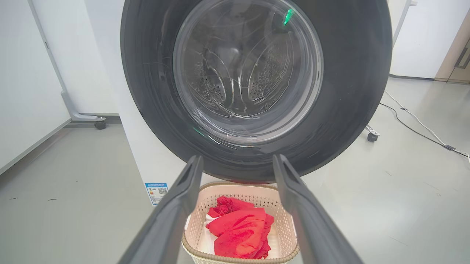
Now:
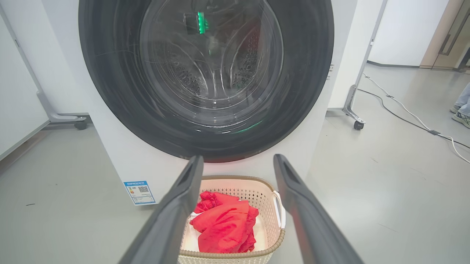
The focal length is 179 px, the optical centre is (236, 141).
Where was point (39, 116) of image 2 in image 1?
[60, 115]
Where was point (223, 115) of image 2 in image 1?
[242, 124]
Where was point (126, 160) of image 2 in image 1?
[148, 162]
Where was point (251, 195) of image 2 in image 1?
[266, 203]
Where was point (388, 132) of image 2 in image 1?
[402, 146]
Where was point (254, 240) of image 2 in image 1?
[269, 248]
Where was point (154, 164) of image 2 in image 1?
[174, 167]
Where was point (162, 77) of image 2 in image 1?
[189, 86]
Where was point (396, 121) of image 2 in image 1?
[410, 134]
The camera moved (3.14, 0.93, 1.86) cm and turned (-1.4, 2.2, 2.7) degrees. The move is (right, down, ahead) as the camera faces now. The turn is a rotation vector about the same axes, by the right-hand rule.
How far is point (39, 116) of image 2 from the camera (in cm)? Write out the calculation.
Match in image 1: (60, 115)
Lens distortion: too large to triangulate
Depth by eye ≈ 84.8 cm
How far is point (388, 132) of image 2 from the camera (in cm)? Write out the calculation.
Match in image 1: (402, 146)
Lens distortion: small
Corrected for the turn = (402, 146) rotated by (1.4, -2.2, -2.7) degrees = (390, 134)
Shift in x = 390 − 388 = 2 px, too small to triangulate
Depth by eye ≈ 113.7 cm
